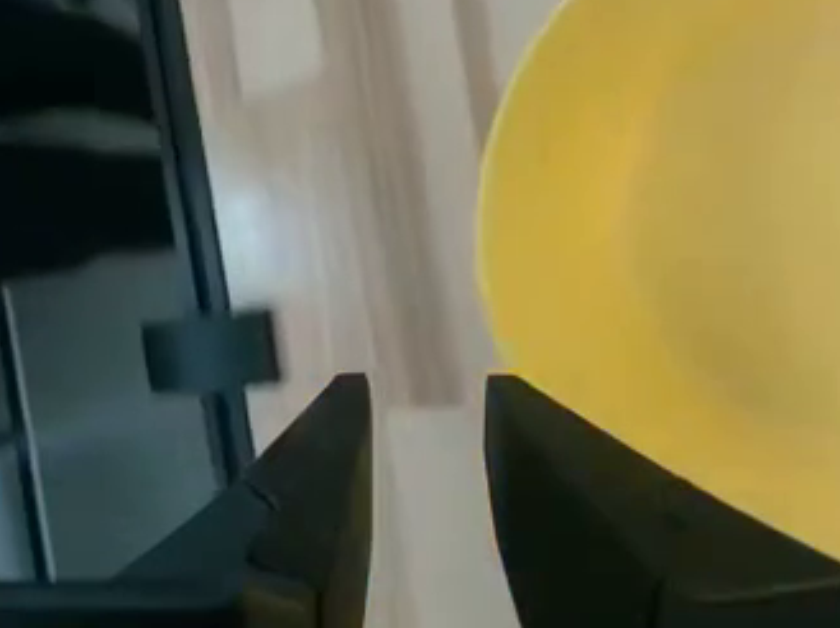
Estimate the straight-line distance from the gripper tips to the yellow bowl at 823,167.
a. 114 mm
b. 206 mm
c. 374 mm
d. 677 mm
a.
